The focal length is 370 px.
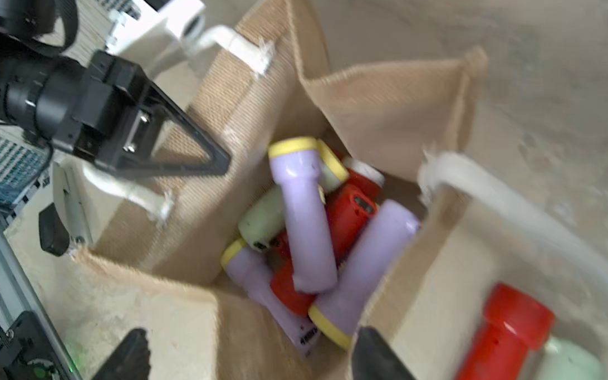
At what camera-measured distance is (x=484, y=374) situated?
1.115 feet

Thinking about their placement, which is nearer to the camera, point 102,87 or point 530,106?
point 102,87

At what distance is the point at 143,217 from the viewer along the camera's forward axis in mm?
249

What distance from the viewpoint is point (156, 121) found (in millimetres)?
250

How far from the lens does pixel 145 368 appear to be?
0.304 ft

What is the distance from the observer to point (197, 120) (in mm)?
270

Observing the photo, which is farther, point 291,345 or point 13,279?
point 13,279

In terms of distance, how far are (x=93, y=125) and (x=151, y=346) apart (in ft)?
1.020

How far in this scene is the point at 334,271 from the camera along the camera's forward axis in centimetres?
33.6

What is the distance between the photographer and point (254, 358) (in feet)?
0.818

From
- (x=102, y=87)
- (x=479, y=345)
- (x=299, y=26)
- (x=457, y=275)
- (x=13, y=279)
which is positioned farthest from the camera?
(x=13, y=279)

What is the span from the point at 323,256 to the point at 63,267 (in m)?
0.395

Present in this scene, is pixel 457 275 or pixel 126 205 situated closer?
pixel 126 205

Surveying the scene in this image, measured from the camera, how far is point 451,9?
46.8 cm

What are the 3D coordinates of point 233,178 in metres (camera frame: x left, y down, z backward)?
(0.055, -0.009, -0.279)

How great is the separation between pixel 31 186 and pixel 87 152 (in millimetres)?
454

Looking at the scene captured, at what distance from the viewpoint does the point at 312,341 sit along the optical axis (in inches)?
14.74

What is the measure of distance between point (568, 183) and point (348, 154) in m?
0.203

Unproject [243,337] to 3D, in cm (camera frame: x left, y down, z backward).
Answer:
(4.0, 8.4, -24.0)

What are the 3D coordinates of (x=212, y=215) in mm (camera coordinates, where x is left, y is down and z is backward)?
(71, 18, -285)

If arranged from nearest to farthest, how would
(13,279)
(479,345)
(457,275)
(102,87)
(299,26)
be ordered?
1. (102,87)
2. (299,26)
3. (479,345)
4. (457,275)
5. (13,279)

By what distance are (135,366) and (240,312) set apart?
0.165 m

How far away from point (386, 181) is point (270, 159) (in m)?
0.140
